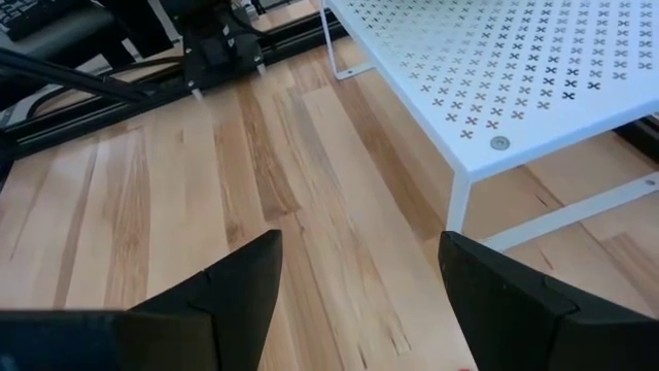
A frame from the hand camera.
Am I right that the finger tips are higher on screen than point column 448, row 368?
yes
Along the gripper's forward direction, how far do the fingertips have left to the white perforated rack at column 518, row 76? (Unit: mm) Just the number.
121
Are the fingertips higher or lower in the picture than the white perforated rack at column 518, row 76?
lower
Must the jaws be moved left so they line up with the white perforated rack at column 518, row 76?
no
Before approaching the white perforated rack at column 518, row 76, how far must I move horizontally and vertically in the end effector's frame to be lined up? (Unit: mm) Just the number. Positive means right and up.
106, 47
